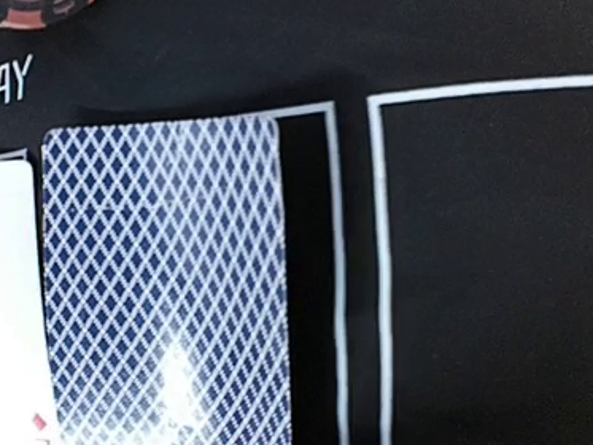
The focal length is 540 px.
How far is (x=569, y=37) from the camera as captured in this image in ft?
0.233

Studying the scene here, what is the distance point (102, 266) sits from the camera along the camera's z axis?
106 mm

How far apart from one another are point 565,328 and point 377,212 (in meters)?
0.035

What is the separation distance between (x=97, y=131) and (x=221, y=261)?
39 mm

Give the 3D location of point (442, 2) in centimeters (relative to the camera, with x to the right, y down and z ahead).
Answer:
(2.3, -3.5, 7.9)

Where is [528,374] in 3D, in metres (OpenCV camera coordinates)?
(0.036, 0.023, 0.077)

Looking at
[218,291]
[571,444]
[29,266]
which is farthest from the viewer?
[29,266]

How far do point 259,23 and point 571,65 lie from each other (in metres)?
0.053

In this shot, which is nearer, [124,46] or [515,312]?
[515,312]

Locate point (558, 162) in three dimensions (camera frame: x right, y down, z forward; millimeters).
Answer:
(39, -9, 73)

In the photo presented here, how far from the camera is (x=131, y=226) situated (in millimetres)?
102

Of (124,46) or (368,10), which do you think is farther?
(124,46)

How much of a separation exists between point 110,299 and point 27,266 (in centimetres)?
3.0

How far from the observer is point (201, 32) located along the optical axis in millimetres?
97

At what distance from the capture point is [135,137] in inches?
3.98

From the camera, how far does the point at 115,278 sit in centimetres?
10.4

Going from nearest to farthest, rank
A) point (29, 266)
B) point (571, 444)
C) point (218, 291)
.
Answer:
point (571, 444) → point (218, 291) → point (29, 266)

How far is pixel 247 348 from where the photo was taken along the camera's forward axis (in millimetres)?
93

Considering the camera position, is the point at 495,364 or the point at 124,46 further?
the point at 124,46

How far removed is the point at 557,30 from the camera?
0.236 feet

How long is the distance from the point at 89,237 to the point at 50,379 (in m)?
0.041

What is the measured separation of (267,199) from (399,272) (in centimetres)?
2.5

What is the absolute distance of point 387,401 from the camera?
0.086 meters
